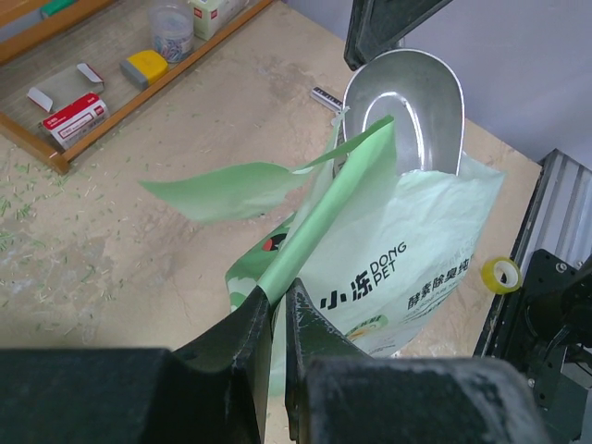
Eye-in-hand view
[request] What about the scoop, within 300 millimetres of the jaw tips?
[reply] yes
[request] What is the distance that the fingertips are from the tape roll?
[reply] 437 millimetres
